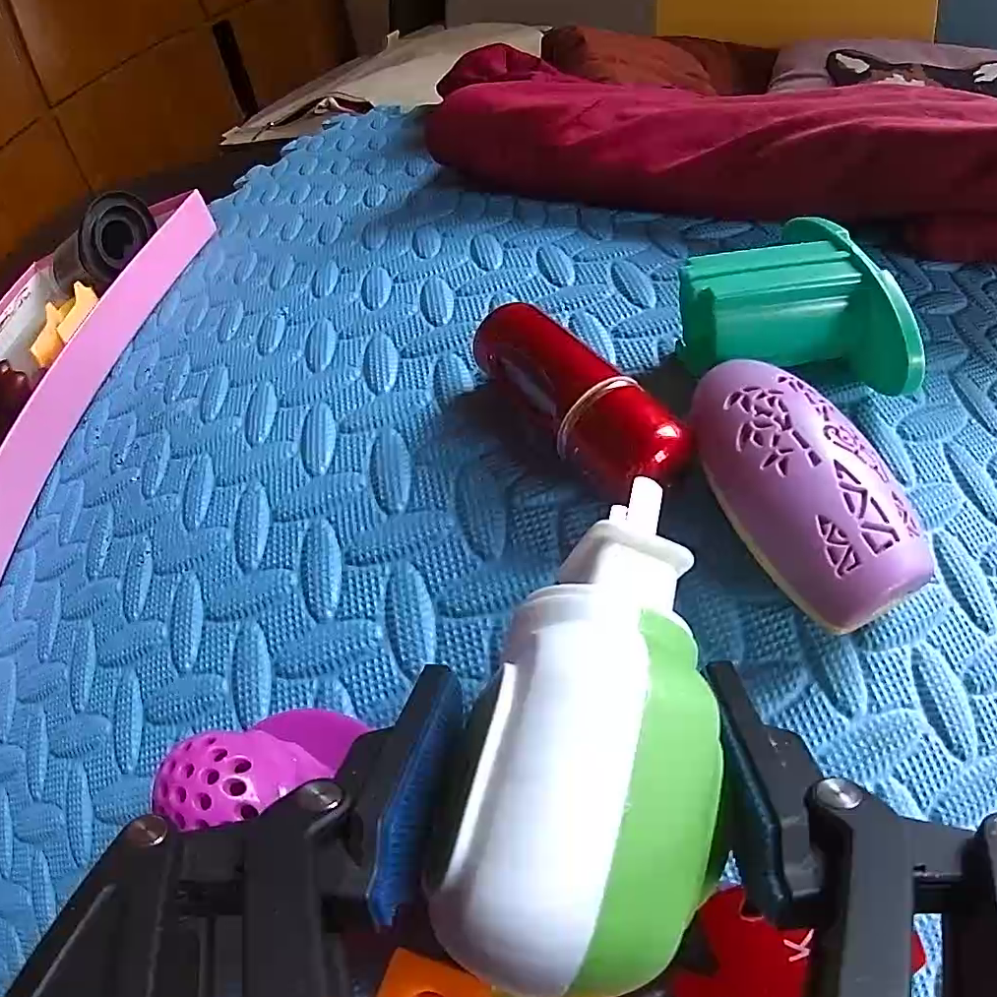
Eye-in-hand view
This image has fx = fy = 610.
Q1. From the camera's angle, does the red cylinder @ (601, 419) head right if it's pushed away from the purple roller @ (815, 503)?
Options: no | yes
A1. no

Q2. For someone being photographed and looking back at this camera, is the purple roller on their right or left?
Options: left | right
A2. left

